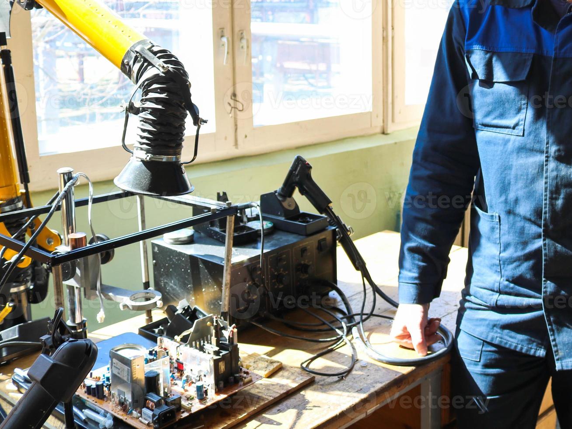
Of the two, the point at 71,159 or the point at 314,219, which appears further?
the point at 71,159

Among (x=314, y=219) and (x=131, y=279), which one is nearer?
(x=314, y=219)

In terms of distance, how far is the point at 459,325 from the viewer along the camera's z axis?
122cm

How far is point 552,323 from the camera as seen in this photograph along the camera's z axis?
3.53 ft

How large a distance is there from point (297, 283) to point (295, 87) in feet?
4.36

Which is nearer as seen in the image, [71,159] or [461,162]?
[461,162]

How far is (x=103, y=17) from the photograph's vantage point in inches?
36.1

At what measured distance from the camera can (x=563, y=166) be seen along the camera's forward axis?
1041mm

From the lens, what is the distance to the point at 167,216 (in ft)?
6.66

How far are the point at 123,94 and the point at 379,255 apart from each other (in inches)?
38.9

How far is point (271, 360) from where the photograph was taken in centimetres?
120

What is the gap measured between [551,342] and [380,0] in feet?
6.72

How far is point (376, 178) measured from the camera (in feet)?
9.39

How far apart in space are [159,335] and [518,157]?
76 centimetres

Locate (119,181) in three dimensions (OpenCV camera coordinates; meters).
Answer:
(-0.24, -0.05, 0.89)

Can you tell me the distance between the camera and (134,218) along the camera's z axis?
1.95 meters

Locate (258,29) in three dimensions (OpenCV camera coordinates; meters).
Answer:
(-0.10, -0.70, 2.35)

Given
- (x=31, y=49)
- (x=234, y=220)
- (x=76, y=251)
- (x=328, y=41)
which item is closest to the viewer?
(x=76, y=251)

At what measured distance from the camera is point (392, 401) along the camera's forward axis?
1339 millimetres

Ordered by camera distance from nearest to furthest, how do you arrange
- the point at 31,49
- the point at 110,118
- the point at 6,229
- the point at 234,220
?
the point at 6,229
the point at 234,220
the point at 31,49
the point at 110,118

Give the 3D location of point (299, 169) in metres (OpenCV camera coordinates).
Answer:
(0.03, -0.11, 1.49)

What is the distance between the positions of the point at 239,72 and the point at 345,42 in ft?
2.44

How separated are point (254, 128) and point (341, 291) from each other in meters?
1.03
